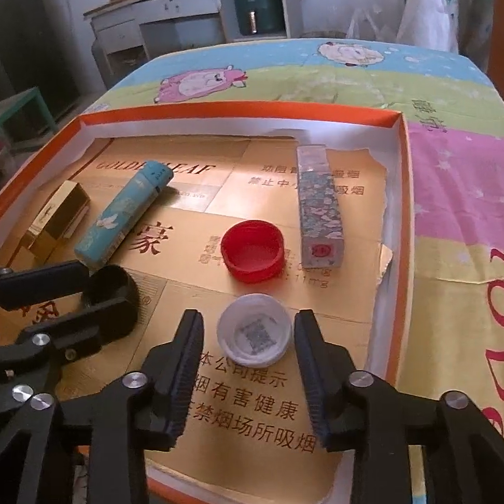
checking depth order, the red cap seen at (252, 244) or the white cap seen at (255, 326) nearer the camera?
Should be the white cap.
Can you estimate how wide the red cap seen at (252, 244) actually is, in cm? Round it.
Looks like 3 centimetres.
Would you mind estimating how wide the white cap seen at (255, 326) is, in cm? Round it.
That'd be about 3 centimetres.
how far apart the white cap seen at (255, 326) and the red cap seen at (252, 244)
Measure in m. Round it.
Straight line: 0.05 metres.
